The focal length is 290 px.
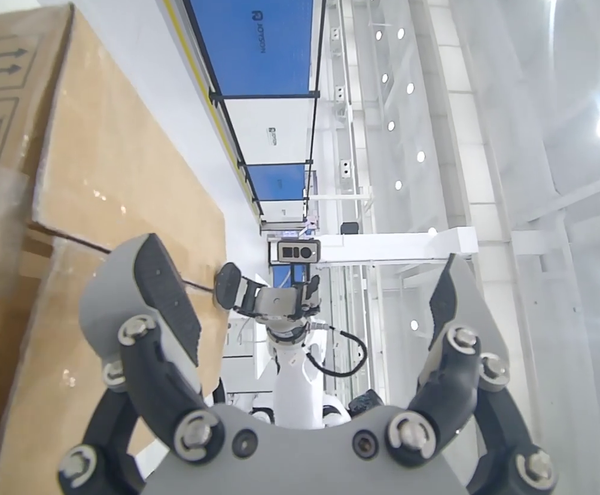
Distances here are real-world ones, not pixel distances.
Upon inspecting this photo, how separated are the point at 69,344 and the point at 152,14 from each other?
7.577 feet

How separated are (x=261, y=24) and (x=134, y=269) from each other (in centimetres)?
271.6

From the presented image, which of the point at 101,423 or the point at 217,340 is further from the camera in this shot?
the point at 217,340

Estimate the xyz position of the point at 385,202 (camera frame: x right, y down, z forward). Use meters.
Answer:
(2.063, -1.080, 6.820)

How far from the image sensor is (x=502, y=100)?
453.3 cm

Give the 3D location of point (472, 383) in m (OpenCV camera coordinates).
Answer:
(0.044, 0.035, 0.071)

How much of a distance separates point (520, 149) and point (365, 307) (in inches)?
183.17

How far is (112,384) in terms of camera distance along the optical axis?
0.077 meters

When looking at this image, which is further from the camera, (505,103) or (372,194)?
(372,194)

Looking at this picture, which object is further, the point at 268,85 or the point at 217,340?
the point at 268,85

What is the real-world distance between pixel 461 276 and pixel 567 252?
5.151m

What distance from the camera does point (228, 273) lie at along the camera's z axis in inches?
13.95

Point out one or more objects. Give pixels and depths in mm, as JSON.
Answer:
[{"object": "box", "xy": [113, 165], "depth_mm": 158}]

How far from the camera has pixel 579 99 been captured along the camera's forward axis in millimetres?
3361

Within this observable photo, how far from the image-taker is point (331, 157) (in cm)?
669.8

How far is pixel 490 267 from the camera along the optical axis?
4.573m

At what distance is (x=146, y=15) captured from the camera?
1.621m

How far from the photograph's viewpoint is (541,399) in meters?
4.048
